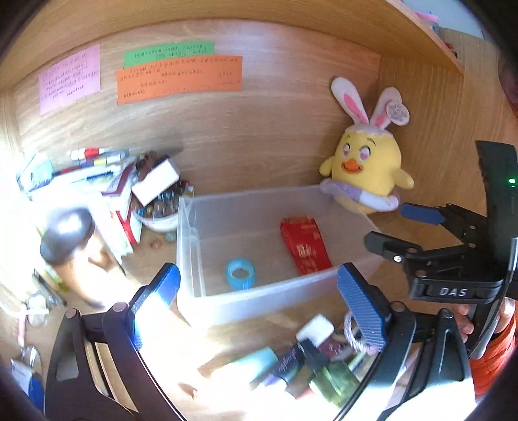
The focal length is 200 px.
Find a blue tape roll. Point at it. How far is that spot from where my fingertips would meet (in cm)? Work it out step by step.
Where the fingertips would meet: at (259, 261), depth ≈ 13.1 cm
Blue tape roll: at (240, 271), depth ≈ 25.8 cm
Forward = object depth - fingertip depth = 25.8 - 13.1 = 12.7 cm
Right of the fingertips ≈ -2.5 cm
Down from the fingertips ≈ 4.8 cm
Distance = √(forward² + right² + down²) = √(12.7² + (-2.5)² + 4.8²) = 13.8 cm
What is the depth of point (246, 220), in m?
0.317
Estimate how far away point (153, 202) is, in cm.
27.9
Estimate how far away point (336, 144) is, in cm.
41.9
